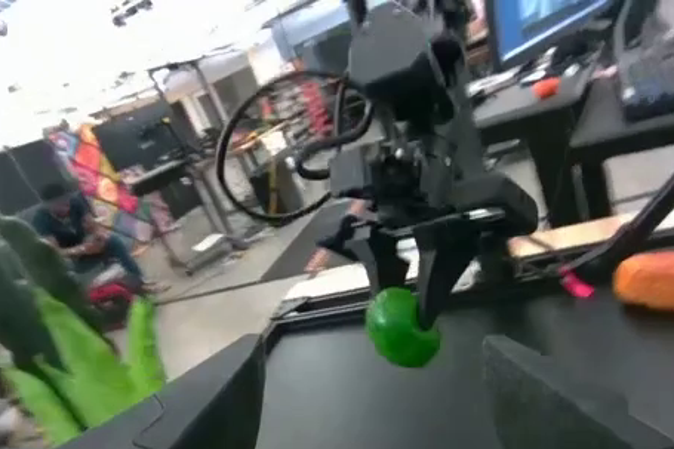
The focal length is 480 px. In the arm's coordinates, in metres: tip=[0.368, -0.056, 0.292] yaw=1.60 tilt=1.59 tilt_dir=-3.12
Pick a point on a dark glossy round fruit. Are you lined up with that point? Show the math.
Dark glossy round fruit: pixel (408, 343)
Going straight down, the gripper lands: below the picture
Offset right in the picture ~ 0.008 m
Offset up in the picture ~ 0.227 m
Picture right, in the arm's axes = (cos(yaw), sin(yaw)) = (cos(1.60), sin(1.60)) = (-0.029, 1.000)
Picture up, in the arm's axes = (-sin(yaw), cos(yaw)) = (-1.000, -0.029)
Move = offset right * picture right + offset up * picture up = 0.008 * (-0.029, 1.000) + 0.227 * (-1.000, -0.029) = (-0.227, 0.001) m
Goal = tip + move = (0.368, -0.056) + (-0.227, 0.001) = (0.141, -0.055) m
Distance to move = sqrt((-0.227)**2 + 0.001**2) = 0.227 m
Lined up (within 0.02 m)? 0.227 >= 0.02, so no
